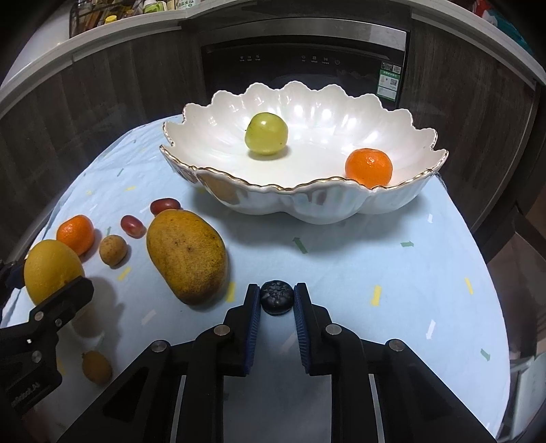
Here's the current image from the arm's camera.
Would you say the bumpy skin @ column 277, row 297 or the bench @ column 341, row 266 is farther from the camera? Format: JSON
Answer: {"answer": "bench"}
How far away from the viewer does the green round fruit @ column 266, row 134 sit? I need it in metres. Format: JSON
Answer: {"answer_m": 0.20}
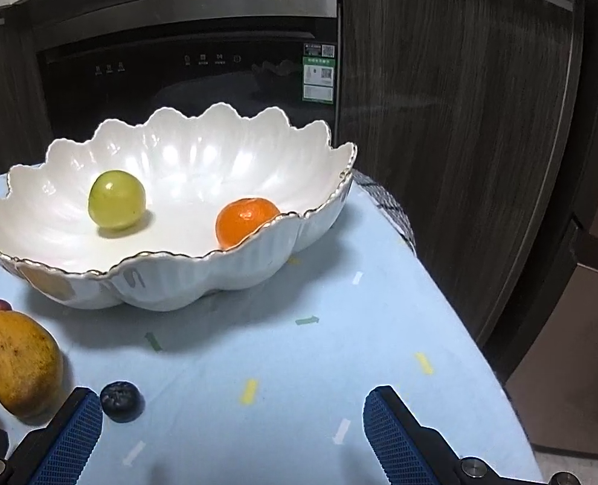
Would you say the spot at column 253, row 281 or the blueberry @ column 122, row 402 is farther from the camera? Format: JSON
Answer: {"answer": "spot at column 253, row 281"}
How far away from the viewer does the spot at column 337, row 307 sit? I need it in metres. Format: JSON
Answer: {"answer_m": 0.22}
